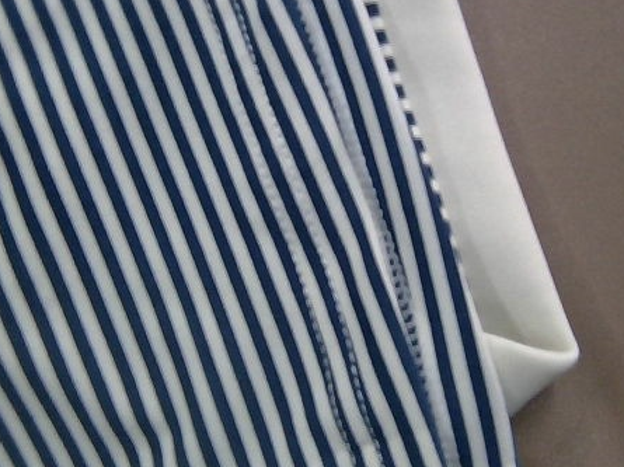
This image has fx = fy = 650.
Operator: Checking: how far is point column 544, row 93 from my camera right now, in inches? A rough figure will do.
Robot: 6 inches.
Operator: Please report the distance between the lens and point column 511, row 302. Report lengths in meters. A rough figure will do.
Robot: 0.15 meters.
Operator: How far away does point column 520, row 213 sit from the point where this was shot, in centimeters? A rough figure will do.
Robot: 15 centimeters.
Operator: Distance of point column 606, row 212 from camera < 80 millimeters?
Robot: No.
